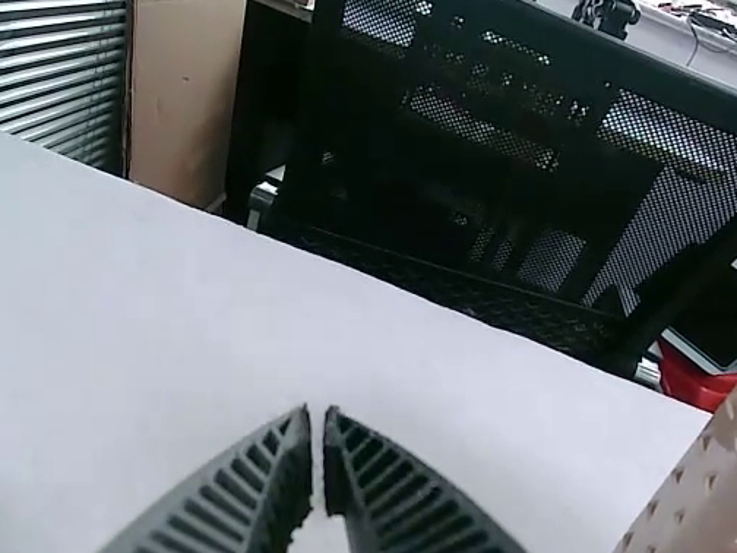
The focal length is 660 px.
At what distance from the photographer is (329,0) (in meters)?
0.584

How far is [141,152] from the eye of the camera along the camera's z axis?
1054 mm

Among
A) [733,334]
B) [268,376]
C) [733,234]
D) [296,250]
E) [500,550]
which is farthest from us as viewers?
[733,334]

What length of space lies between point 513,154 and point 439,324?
0.757 ft

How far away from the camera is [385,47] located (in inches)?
22.68

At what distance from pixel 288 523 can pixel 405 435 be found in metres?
0.217

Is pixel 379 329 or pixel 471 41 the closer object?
pixel 379 329

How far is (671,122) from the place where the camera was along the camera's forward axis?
1.713 ft

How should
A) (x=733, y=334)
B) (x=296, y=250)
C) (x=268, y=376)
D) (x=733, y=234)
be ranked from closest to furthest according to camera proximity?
(x=268, y=376) → (x=296, y=250) → (x=733, y=234) → (x=733, y=334)

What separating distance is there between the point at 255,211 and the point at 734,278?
1.027 meters

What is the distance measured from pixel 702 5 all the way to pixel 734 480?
2.199 m

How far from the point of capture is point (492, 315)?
715mm

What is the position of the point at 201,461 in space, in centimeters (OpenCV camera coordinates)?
(-6.8, 7.5, 26.3)

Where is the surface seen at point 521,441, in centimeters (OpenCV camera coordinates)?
(8.1, 8.8, 35.2)

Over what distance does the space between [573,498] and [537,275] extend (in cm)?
37.2

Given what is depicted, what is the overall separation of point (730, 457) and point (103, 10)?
3.036 ft

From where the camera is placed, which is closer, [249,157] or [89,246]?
[89,246]

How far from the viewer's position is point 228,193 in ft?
4.806

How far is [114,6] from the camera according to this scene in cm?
89.6

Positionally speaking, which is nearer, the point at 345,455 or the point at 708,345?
the point at 345,455

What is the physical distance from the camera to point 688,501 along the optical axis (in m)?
0.185

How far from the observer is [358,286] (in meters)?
0.431

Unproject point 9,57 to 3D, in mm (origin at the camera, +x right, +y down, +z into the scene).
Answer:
(-412, -251, 757)
